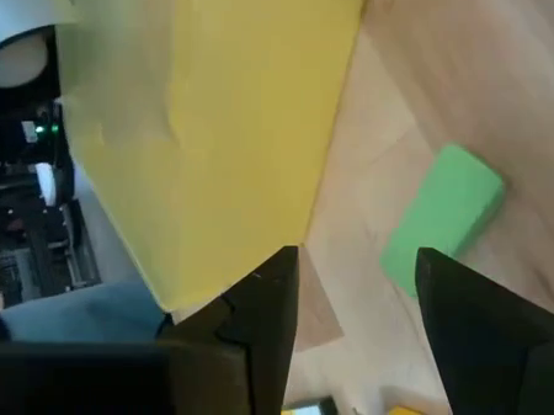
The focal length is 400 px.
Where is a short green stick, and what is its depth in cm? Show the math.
Location: (443, 219)
Endpoints: (412, 201), (466, 244)
Size in the image = √((466 - 412)² + (244 - 201)²) = 69 px
Actual size ≈ 2.2 cm
Depth = focal length · actual size / size in the image = 400 · 2.2 / 69 = 12.8 cm
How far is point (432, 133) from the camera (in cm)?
13.5
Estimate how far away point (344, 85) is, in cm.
16.2
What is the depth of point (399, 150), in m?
0.146
